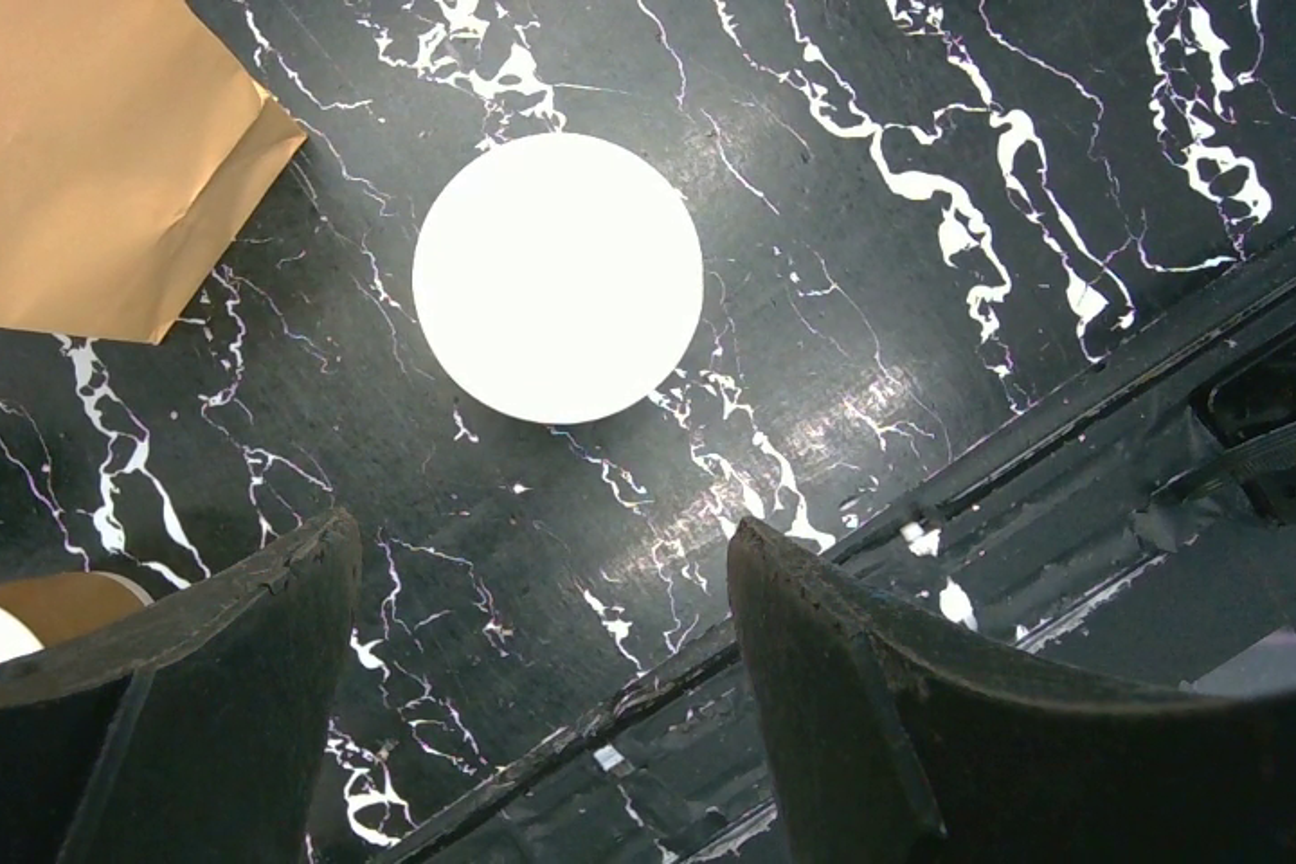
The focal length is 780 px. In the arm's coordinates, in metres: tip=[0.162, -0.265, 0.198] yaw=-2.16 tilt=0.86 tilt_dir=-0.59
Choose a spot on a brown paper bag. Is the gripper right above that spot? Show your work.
Brown paper bag: at (49, 143)
Spot straight below the gripper: (544, 473)
Error right in the image ≈ -0.135 m
Error up in the image ≈ 0.097 m
Image right, in the arm's axes = (cos(yaw), sin(yaw)) = (cos(-2.16), sin(-2.16)) = (-0.556, -0.831)
Image up, in the arm's axes = (-sin(yaw), cos(yaw)) = (0.831, -0.556)
Move = error right × image right + error up × image up = -0.135 × (-0.556, -0.831) + 0.097 × (0.831, -0.556) = (0.156, 0.058) m
Target = tip + move = (0.162, -0.265) + (0.156, 0.058) = (0.318, -0.207) m
Length of the move = √(0.156² + 0.058²) = 0.166 m
Lined up (within 0.02 m)? 0.166 ≥ 0.02, so no
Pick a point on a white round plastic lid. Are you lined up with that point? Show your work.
White round plastic lid: at (558, 270)
Spot straight below the gripper: (544, 473)
Error right in the image ≈ 0.005 m
Error up in the image ≈ 0.067 m
Image right, in the arm's axes = (cos(yaw), sin(yaw)) = (cos(-2.16), sin(-2.16)) = (-0.556, -0.831)
Image up, in the arm's axes = (-sin(yaw), cos(yaw)) = (0.831, -0.556)
Move = error right × image right + error up × image up = 0.005 × (-0.556, -0.831) + 0.067 × (0.831, -0.556) = (0.053, -0.041) m
Target = tip + move = (0.162, -0.265) + (0.053, -0.041) = (0.215, -0.306) m
Length of the move = √(0.053² + (-0.041)²) = 0.067 m
Lined up (within 0.02 m)? 0.067 ≥ 0.02, so no
